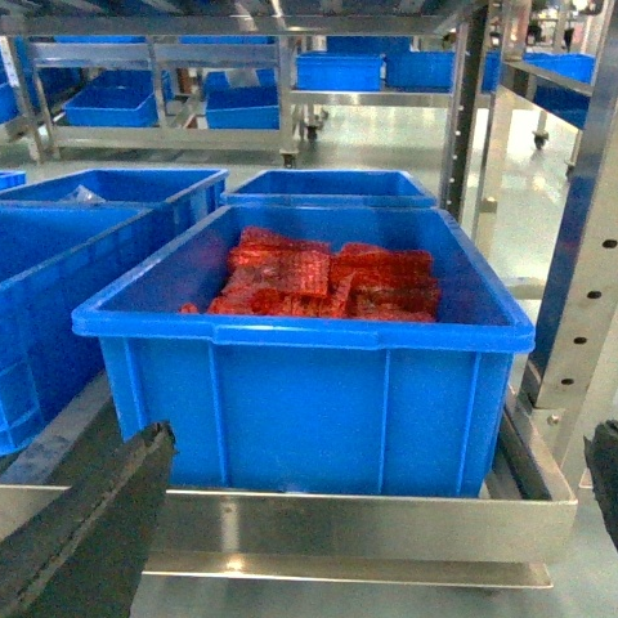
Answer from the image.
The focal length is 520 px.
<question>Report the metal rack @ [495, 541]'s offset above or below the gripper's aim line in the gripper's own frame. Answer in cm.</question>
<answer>Down 31.2 centimeters</answer>
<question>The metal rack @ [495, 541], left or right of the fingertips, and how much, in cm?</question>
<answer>Right 13.0 centimeters</answer>
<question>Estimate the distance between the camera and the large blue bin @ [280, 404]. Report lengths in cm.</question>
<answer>Approximately 41.2 centimeters</answer>
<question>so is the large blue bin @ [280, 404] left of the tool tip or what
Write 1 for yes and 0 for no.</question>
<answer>1</answer>
